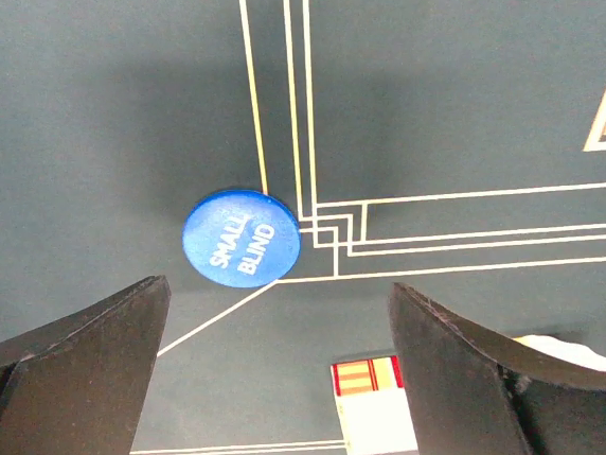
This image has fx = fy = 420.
Looking through the camera, the felt mat at (82, 141) is about 14.8 cm away.
In the real scene, the blue disc at (241, 240) and the felt mat at (82, 141) are separated by 6.9 cm, point to point.
In camera coordinates, the blue disc at (241, 240) has a depth of 17.2 cm.
Out of pixel (312, 372) and pixel (478, 170), the one further from the camera is pixel (312, 372).
Given pixel (519, 215) and pixel (266, 452), the farther one from the lens is pixel (266, 452).
Looking at pixel (292, 30) and pixel (191, 247), the camera sits closer to pixel (292, 30).
The depth at pixel (198, 248) is 17.3 cm.
